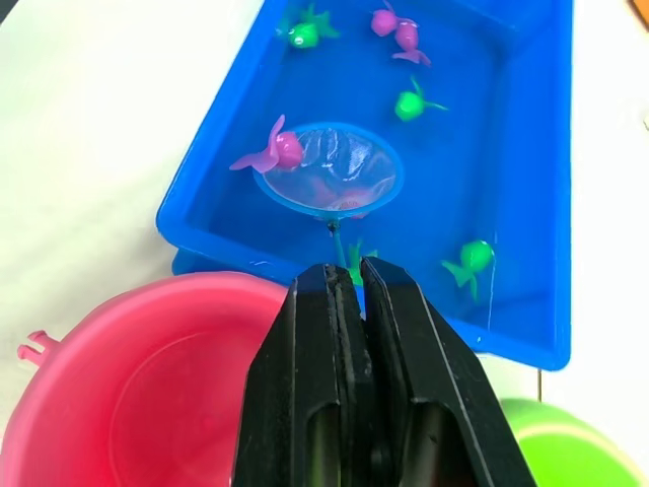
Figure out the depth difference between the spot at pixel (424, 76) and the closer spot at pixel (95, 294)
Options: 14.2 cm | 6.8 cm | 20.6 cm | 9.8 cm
9.8 cm
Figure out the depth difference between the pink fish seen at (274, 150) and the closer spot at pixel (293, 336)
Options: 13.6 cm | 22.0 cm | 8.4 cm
13.6 cm
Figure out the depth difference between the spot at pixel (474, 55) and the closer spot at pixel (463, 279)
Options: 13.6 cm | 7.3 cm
7.3 cm
